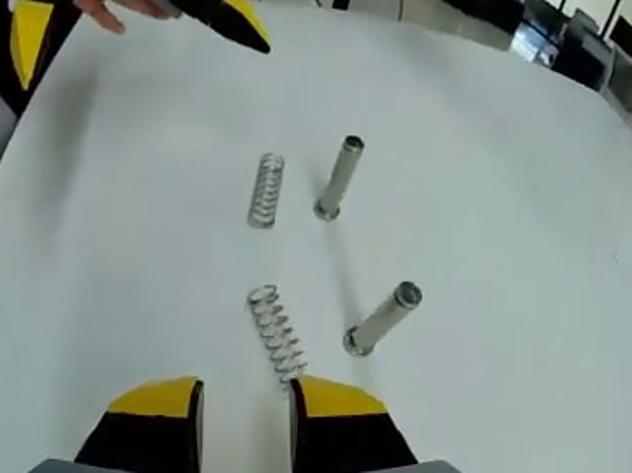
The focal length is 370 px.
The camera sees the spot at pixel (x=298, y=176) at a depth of 0.250 metres.
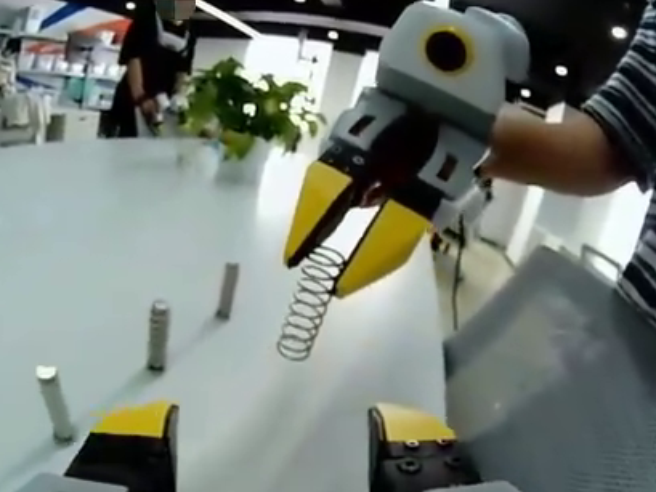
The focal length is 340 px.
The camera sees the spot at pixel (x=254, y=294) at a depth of 0.361 metres.
